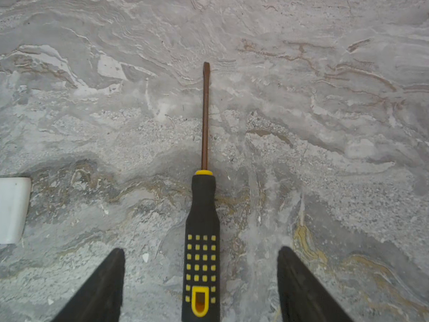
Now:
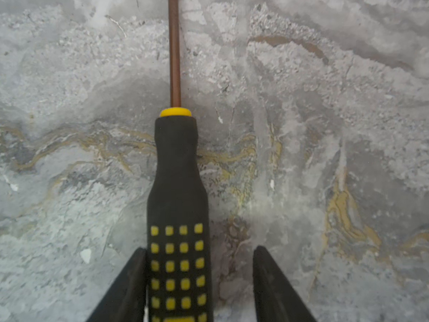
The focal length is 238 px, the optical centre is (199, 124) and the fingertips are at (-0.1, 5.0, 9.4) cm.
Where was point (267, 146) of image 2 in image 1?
[256, 195]
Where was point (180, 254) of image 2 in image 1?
[202, 251]
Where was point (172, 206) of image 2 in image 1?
[200, 225]
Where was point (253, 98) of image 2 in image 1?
[248, 165]
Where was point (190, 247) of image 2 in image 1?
[208, 247]
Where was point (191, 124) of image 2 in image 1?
[212, 179]
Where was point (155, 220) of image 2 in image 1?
[190, 232]
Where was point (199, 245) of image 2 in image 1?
[213, 247]
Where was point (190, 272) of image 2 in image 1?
[208, 262]
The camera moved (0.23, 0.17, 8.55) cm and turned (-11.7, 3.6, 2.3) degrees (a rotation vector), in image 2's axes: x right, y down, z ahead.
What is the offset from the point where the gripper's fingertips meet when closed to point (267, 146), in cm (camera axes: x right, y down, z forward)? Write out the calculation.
Same point in image 1: (256, 195)
Lens distortion: small
With the camera's turn undone = (256, 195) rotated by (11.7, -3.6, -2.3) degrees = (240, 142)
Parallax in x = 240 - 267 = -27 px
Pixels from centre = 240 - 199 = 41 px
Depth = (focal length * move right - pixels from centre * move ahead) / parallax = (238 * 0.23 - 41 * 8.55) / (-27) = (54.74 - 350.55) / (-27) = -295.81 / (-27) = 11.0 cm
Right of the camera = (x - centre x) * depth / focal length = (267 - 199) * 11.0 / 238 = 3.1 cm
Down from the camera = (y - centre y) * depth / focal length = (146 - 124) * 11.0 / 238 = 1.0 cm
Offset = (right, down, depth) - fingertips = (3.1, 1.0, 11.0) - (-0.1, 5.0, 9.4) = (3.2, -4.0, 1.6) cm
Would the fingertips close on that exact spot? no
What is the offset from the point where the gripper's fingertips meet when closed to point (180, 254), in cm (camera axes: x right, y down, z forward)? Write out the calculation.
Same point in image 1: (202, 251)
Lens distortion: small, but non-square pixels can throw off triangulation
Estimated depth ≈ 8.7 cm
Right of the camera ≈ -0.7 cm
Down from the camera ≈ 4.4 cm
Offset = (right, down, depth) - fingertips = (-0.7, 4.4, 8.7) - (-0.1, 5.0, 9.4) = (-0.6, -0.6, -0.7) cm
Would the fingertips close on that exact spot? yes
